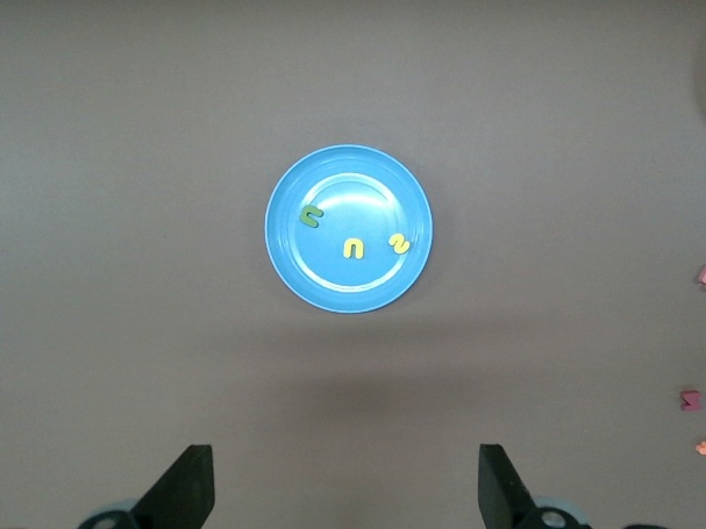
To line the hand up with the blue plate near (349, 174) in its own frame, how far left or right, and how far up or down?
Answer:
Move 22 mm to the left and 159 mm up.
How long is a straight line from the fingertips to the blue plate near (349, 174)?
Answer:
It measures 424 mm.
